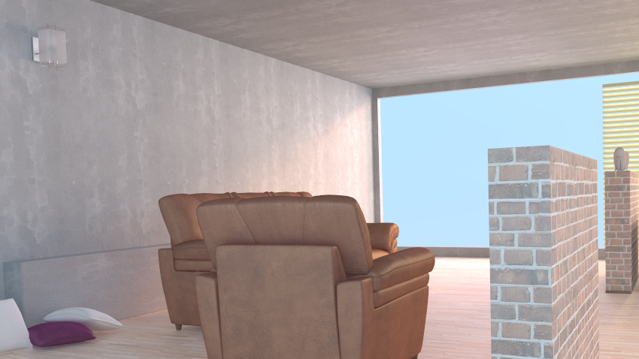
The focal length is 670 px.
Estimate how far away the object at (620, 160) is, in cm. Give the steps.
Edge pixels: (621, 147), (621, 171)
True size ≈ 21.7 cm
Apparent size = 171 - 147 = 24 px
Depth = focal length * true size / apparent size = 670 * 21.7 / 24 = 605.8 cm
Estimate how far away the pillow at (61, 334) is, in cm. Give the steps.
Edge pixels: (29, 339), (91, 331)
True size ≈ 40.9 cm
Apparent size = sqrt((91 - 29)^2 + (339 - 331)^2) = 63 px
Depth = focal length * true size / apparent size = 670 * 40.9 / 63 = 435.0 cm
